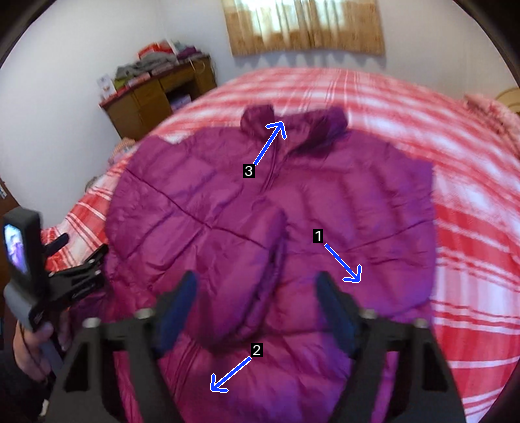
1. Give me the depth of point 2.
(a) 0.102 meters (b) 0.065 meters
a
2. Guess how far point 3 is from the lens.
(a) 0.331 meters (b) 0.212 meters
a
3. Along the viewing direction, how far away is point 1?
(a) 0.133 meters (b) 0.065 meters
a
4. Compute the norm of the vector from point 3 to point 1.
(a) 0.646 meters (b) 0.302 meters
b
